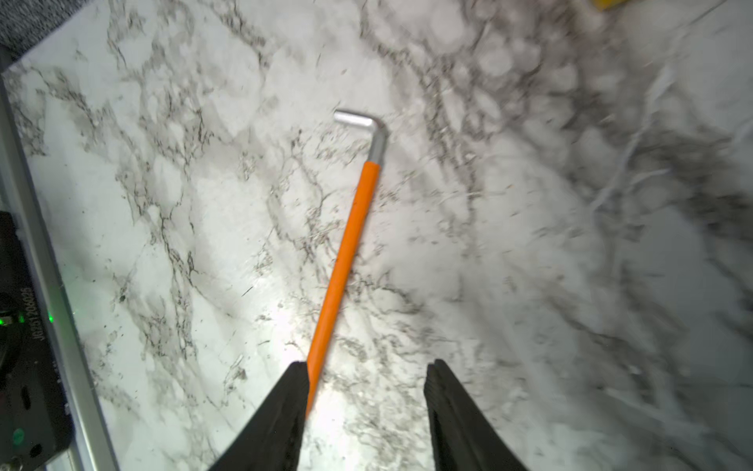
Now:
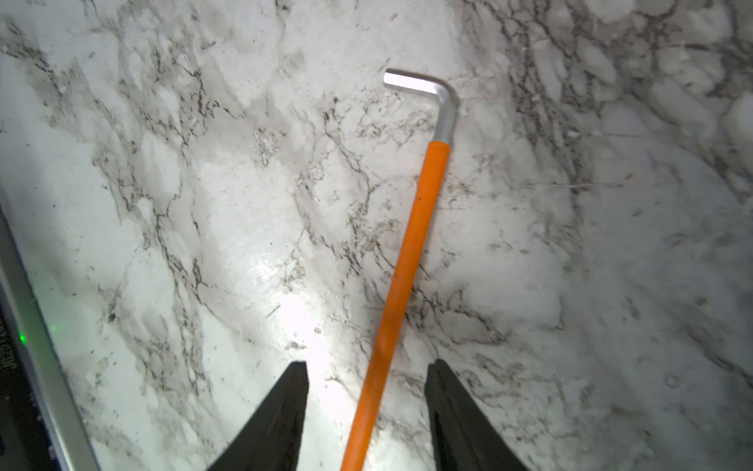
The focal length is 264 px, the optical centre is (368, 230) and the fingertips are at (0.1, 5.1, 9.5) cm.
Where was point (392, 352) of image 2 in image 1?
[334, 321]
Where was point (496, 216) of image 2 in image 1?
[414, 216]
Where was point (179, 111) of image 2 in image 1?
[184, 139]
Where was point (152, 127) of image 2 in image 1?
[163, 151]
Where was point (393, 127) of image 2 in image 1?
[341, 151]
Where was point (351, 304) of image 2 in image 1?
[306, 284]
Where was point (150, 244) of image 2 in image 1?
[156, 241]
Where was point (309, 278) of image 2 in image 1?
[276, 265]
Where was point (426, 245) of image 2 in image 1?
[362, 238]
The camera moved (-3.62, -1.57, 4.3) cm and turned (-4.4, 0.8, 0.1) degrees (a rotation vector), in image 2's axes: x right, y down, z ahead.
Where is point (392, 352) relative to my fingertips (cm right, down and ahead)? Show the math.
In image 1: (334, 321)
Lens distortion: small
Without the rotation = (334, 321) rotated by (4.4, -0.8, -0.1) degrees = (331, 299)
Shift in x = 331 − 392 = -61 px
Pixels from centre = 331 − 368 = -37 px
Depth = (focal length × move right − pixels from centre × move ahead) / shift = (264 × (-3.62) − (-37) × 4.3) / (-61) = (-955.68 − (-159.1)) / (-61) = -796.58 / (-61) = 13.1 cm
Right of the camera ≈ 1.2 cm
Down from the camera ≈ 5.6 cm
Offset = (right, down, depth) − fingertips = (1.2, 5.6, 13.1) − (0.1, 5.1, 9.5) = (1.1, 0.5, 3.6) cm
Would the fingertips close on that exact spot? no
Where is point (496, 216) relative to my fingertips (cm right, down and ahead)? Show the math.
In image 1: (414, 216)
Lens distortion: small
Without the rotation = (414, 216) rotated by (4.4, -0.8, -0.1) degrees = (410, 196)
Shift in x = 410 − 496 = -86 px
Pixels from centre = 410 − 368 = 42 px
Depth = (focal length × move right − pixels from centre × move ahead) / shift = (264 × (-3.62) − 42 × 4.3) / (-86) = (-955.68 − 180.6) / (-86) = -1136.28 / (-86) = 13.2 cm
Right of the camera = (x − centre x) × depth / focal length = (496 − 368) × 13.2 / 264 = 6.4 cm
Down from the camera = (y − centre y) × depth / focal length = (216 − 230) × 13.2 / 264 = -0.7 cm
Offset = (right, down, depth) − fingertips = (6.4, -0.7, 13.2) − (0.1, 5.1, 9.5) = (6.3, -5.8, 3.7) cm
Would the fingertips close on that exact spot? no
